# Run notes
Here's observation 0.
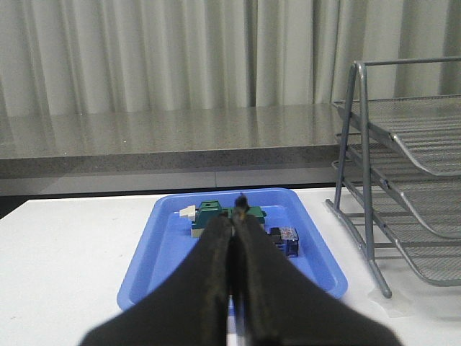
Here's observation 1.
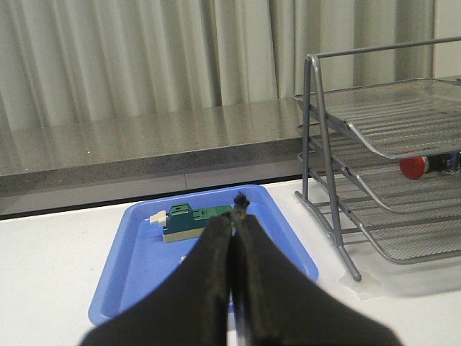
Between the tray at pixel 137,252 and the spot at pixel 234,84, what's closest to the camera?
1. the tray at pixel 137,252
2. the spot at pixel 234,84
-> 1. the tray at pixel 137,252
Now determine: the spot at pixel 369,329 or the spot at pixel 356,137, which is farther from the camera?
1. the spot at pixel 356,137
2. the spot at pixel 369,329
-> 1. the spot at pixel 356,137
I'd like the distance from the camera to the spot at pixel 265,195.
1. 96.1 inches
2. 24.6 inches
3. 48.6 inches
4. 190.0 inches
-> 2. 24.6 inches
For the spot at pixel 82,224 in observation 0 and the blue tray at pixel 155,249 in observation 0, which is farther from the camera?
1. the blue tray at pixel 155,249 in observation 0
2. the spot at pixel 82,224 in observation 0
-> 2. the spot at pixel 82,224 in observation 0
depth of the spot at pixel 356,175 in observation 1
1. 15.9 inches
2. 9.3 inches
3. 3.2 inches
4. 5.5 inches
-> 1. 15.9 inches
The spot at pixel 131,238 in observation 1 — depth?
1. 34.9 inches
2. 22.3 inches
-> 2. 22.3 inches
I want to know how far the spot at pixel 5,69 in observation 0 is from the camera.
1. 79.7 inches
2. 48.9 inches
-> 2. 48.9 inches
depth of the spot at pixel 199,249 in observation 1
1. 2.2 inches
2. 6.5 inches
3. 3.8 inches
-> 3. 3.8 inches
